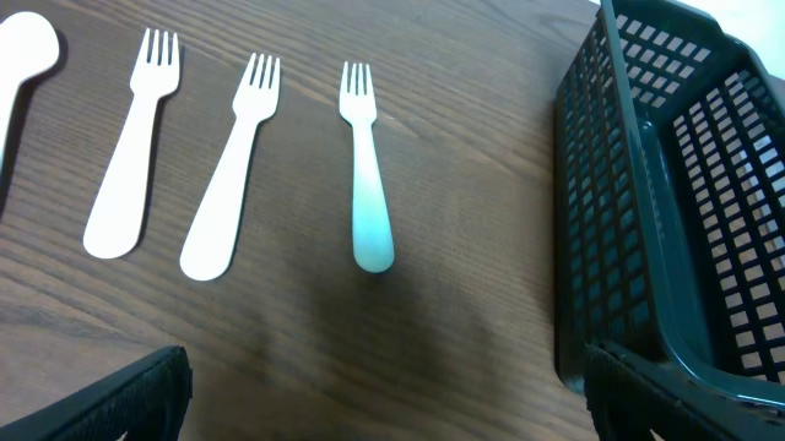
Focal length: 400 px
<question>Poking the fork near (113, 228) so it moves away from the image's vertical centre line: right or left side?
1: right
2: left</question>
<answer>1</answer>
<question>Which way should a virtual pan shift the view, right or left, so that the black basket near (671, 121) drifts toward the edge?
1: left
2: right</question>
<answer>1</answer>
<question>Scanning the image from left to right, would you reach the white spoon near (28, 37) before or after the gripper?
1: after
2: before</question>
<answer>2</answer>
